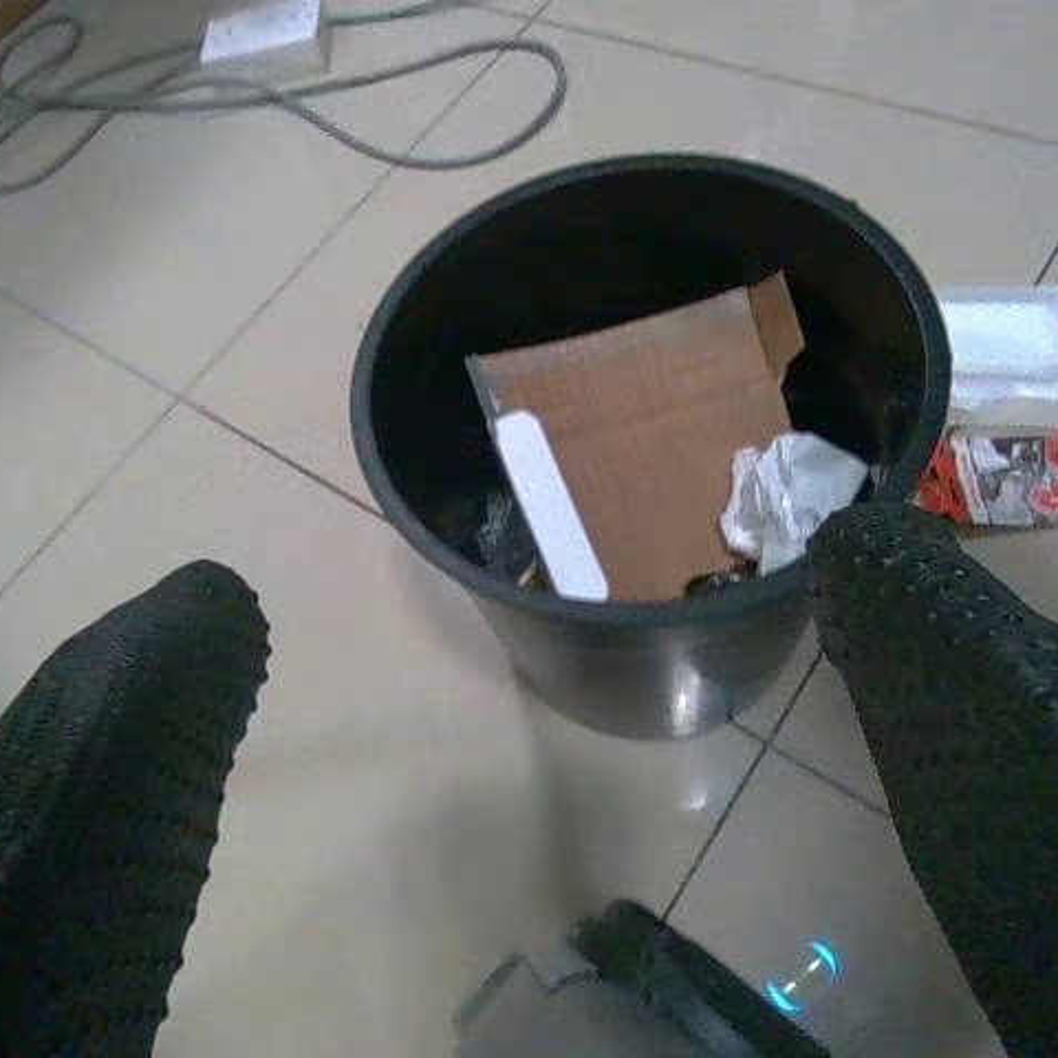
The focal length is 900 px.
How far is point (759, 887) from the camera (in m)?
0.528
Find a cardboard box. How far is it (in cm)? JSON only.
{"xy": [644, 406], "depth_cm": 48.5}
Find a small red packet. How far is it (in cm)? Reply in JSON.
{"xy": [1006, 483], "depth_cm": 60.3}
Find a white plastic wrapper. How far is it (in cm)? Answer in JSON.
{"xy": [792, 483], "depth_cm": 44.1}
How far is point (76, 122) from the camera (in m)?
1.027
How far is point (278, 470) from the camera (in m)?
0.746
